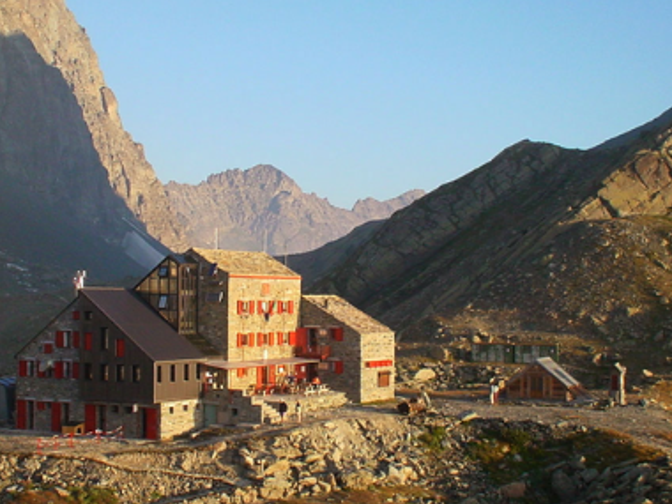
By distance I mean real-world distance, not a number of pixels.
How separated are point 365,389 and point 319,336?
479cm

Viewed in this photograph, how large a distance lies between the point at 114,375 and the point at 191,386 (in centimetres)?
444

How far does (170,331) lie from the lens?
64643 mm

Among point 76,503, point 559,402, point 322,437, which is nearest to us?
point 76,503

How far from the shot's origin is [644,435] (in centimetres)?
6017

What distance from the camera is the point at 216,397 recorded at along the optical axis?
2436 inches

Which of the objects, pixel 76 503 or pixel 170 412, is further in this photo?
pixel 170 412

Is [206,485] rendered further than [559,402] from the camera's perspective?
No

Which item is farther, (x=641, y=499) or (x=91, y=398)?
(x=91, y=398)

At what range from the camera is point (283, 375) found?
68762 millimetres

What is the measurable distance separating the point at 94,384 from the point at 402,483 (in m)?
18.5

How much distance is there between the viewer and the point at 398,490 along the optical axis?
54275 millimetres

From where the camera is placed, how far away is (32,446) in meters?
55.4

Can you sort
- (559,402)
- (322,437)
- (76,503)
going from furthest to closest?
(559,402), (322,437), (76,503)

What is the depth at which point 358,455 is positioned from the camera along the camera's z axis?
57157 mm

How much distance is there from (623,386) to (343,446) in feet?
78.4

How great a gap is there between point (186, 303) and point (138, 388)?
8072mm

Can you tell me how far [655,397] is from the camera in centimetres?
7300

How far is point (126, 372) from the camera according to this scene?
60363 mm

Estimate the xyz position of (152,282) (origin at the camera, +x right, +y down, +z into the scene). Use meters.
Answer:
(-11.29, 1.86, 66.84)

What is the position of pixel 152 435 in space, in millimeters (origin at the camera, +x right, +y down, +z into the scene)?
(-10031, 10093, 59138)

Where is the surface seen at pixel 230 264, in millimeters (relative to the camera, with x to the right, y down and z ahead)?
(-6554, 777, 67785)

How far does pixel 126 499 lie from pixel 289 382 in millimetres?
19765
